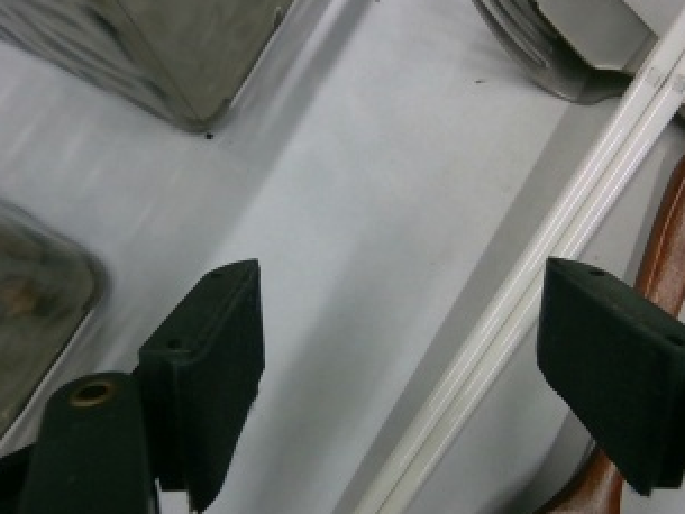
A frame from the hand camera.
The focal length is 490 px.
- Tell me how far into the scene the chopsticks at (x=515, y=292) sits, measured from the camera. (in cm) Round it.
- approx. 14 cm
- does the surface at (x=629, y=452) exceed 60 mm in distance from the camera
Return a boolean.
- true
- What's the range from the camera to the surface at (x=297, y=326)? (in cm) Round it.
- approx. 15 cm
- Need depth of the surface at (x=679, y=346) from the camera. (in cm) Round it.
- approx. 7 cm
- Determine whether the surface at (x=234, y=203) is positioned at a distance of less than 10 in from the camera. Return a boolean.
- true
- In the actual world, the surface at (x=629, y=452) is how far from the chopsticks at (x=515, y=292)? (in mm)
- approx. 73 mm
